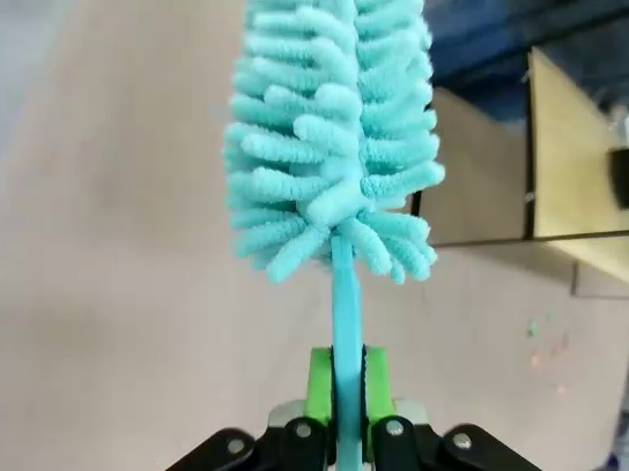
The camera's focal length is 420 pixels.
Question: Give me the range from the camera to the point at (186, 165). Answer in centimeters. Format: JSON
Answer: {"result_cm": 34.7}

Question: In three-dimensional space, how far apart are the point at (27, 363) and the point at (288, 326)? Answer in centimeters. Format: JSON
Answer: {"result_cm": 23.5}

Question: Could you estimate how far the point at (149, 313) is from the camera? Answer in centimeters. Format: JSON
Answer: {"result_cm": 32.2}

Question: Give me the depth of the point at (179, 453). Answer in centimeters. Format: JSON
Answer: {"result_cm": 32.1}

Question: The point at (120, 427) or the point at (288, 326): which one is nearer the camera? Format: JSON
Answer: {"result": "point at (120, 427)"}

Question: does the point at (32, 73) exceed 70 cm in distance from the camera
Format: JSON
Answer: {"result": false}

